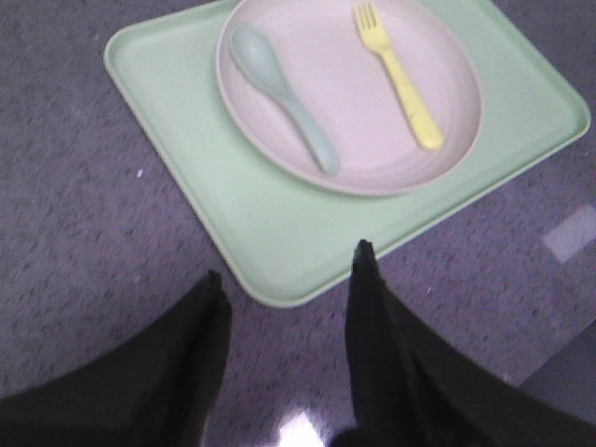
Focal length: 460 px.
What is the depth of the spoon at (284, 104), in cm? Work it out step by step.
Actual size ~ 14.1 cm
Opposite edges: (236, 25), (325, 172)
Size in the image = sqrt((325 - 236)**2 + (172 - 25)**2) = 172 px
Depth = focal length * actual size / size in the image = 460 * 14.1 / 172 = 37.7 cm
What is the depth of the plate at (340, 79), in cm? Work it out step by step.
Actual size ~ 21.7 cm
Opposite edges: (223, 97), (481, 97)
Size in the image = 481 - 223 = 258 px
Depth = focal length * actual size / size in the image = 460 * 21.7 / 258 = 38.7 cm
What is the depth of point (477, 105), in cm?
38.7
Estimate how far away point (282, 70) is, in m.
0.389
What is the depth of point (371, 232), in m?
0.349
